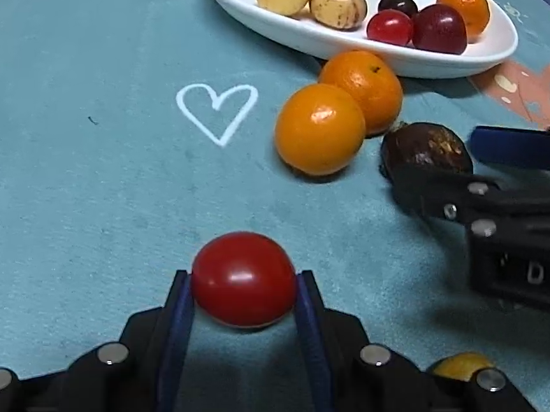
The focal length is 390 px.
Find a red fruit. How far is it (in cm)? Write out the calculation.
Location: (243, 275)
Endpoints: (191, 280), (296, 280)
Span in pixels = 296 - 191 = 105 px
Actual span ≈ 3.2 cm
Depth = focal length · actual span / span in pixels = 390 · 3.2 / 105 = 11.9 cm
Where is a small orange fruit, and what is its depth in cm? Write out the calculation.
Location: (322, 125)
Endpoints: (297, 170), (341, 89)
Span in pixels = √((341 - 297)² + (170 - 89)²) = 92 px
Actual span ≈ 3.9 cm
Depth = focal length · actual span / span in pixels = 390 · 3.9 / 92 = 16.5 cm
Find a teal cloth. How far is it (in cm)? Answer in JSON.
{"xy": [24, 186], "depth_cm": 16.1}
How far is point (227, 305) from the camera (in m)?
0.110
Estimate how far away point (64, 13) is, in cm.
27.4
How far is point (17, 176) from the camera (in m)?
0.164
